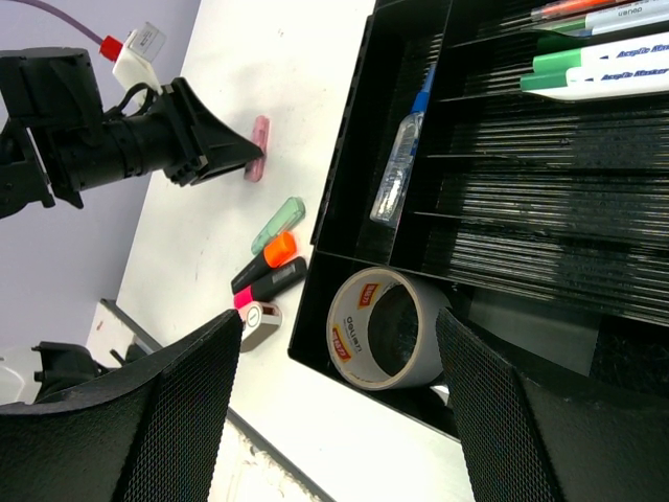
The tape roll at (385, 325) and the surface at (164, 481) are 10 inches apart.
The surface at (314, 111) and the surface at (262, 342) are 10 inches apart.
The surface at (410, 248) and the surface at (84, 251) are 27 inches apart.
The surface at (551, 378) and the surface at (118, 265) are 33 inches apart.
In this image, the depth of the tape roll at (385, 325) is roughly 13 inches.
